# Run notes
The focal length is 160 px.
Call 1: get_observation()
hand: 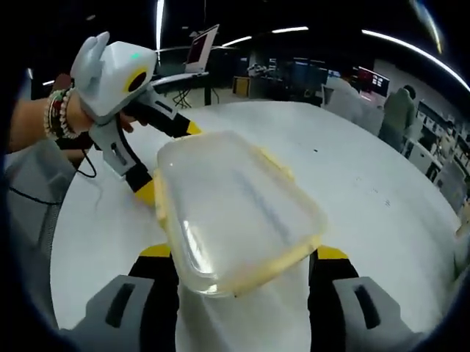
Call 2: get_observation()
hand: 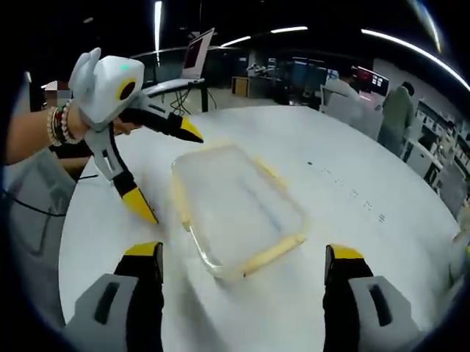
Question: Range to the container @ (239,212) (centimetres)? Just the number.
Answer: 22.3

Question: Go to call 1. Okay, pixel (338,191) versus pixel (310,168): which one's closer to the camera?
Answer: pixel (338,191)

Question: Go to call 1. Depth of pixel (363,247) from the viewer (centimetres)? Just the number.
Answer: 14.3

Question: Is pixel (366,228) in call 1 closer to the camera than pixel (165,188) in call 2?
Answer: yes

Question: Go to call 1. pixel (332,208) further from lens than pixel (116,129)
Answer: yes

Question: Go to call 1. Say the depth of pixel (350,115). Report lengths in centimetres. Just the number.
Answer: 90.6

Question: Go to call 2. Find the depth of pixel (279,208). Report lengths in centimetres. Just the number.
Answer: 23.5

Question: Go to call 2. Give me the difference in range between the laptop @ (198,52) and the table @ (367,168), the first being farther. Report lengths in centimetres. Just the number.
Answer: 16.6

